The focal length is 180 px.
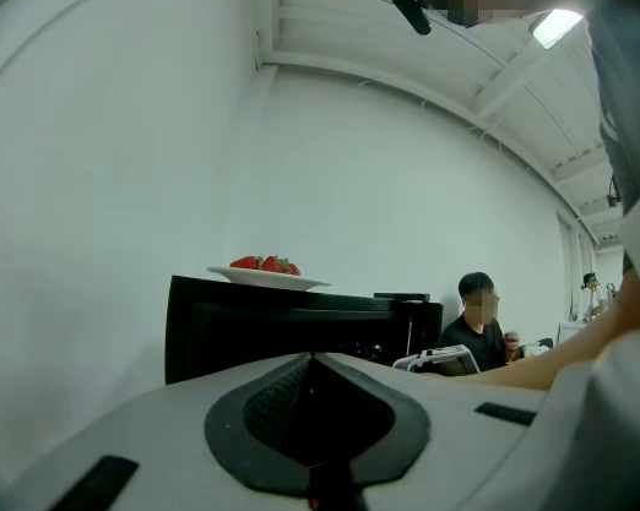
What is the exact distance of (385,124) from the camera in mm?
1187

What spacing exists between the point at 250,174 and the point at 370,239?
2.521 feet

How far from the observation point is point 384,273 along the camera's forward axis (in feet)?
3.322

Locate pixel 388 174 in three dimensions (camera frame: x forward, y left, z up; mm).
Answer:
(1113, -438, 521)

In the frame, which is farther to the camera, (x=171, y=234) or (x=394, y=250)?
(x=394, y=250)

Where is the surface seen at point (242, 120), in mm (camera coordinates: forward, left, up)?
(953, 470, 842)

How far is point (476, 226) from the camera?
1201 mm

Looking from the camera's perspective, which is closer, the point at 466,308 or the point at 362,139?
the point at 466,308

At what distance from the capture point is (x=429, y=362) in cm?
20.2

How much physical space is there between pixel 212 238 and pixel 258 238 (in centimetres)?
22.9

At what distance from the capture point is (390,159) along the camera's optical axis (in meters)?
1.137

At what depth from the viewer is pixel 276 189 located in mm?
975

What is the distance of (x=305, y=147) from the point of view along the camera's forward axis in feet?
3.435

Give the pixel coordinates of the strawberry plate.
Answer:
[265,275]

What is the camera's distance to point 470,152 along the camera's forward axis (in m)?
1.328

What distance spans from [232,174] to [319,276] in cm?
72.6

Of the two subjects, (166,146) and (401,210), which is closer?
(166,146)
